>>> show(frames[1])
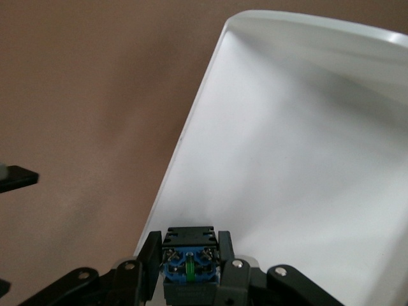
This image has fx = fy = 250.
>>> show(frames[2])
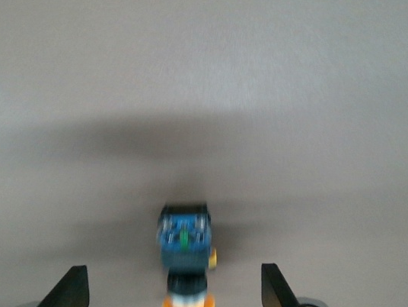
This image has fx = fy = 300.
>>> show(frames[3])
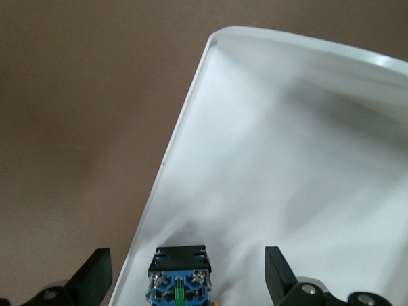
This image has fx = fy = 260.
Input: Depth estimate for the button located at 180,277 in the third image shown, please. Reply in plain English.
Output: The z-distance from the camera to the button located at 180,277 in the third image shown is 152 millimeters.
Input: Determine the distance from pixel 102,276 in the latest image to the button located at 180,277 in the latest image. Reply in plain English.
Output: Straight-line distance, pixel 102,276 in the latest image to the button located at 180,277 in the latest image: 44 millimeters.
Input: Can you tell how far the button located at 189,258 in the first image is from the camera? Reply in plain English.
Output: The range from the camera to the button located at 189,258 in the first image is 143 millimeters.
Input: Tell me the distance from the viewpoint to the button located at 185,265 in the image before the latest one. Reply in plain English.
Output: The depth of the button located at 185,265 in the image before the latest one is 198 millimeters.
